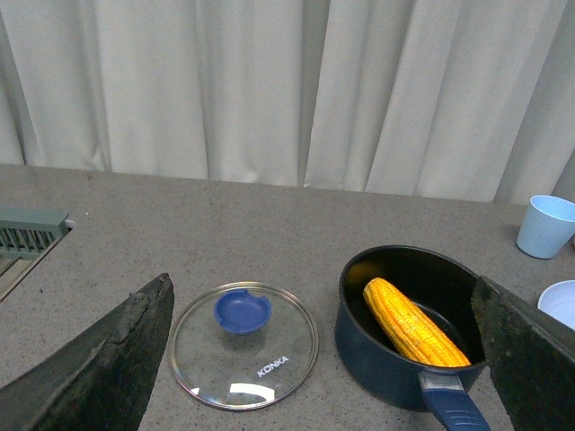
How far is the fingertip position from the lid?
A: 70.0 centimeters B: 33.2 centimeters
Answer: B
